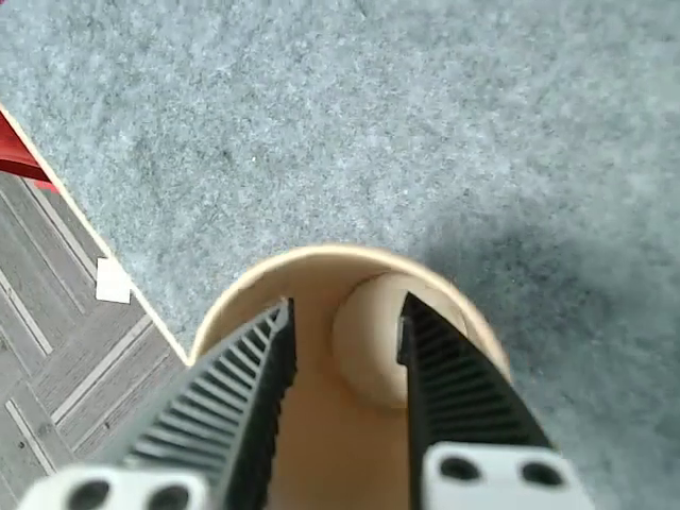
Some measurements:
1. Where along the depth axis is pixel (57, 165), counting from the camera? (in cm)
19.4 centimeters
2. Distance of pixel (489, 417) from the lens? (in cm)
8.7 centimeters
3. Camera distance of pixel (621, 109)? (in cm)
15.0 centimeters
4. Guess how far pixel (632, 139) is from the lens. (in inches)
5.9 inches
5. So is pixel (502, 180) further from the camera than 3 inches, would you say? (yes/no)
Yes
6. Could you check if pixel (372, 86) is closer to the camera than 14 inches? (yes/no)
Yes
